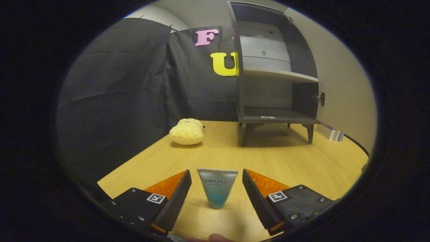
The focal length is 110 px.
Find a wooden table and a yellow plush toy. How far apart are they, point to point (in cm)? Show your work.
Wooden table: at (289, 161), depth ≈ 28.3 cm
Yellow plush toy: at (187, 132), depth ≈ 39.1 cm
Difference in the image plane ≈ 35.5 cm
Depth difference = 39.1 − 28.3 = 10.8 cm
Total distance = √(difference in the image plane² + depth difference²) = √(35.5² + 10.8²) = 37.1 cm
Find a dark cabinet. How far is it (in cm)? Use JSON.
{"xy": [274, 74], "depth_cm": 32.5}
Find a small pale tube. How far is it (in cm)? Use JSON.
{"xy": [217, 188], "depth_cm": 12.4}
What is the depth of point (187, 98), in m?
0.871
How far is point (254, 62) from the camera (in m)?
0.507
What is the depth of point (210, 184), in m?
0.124
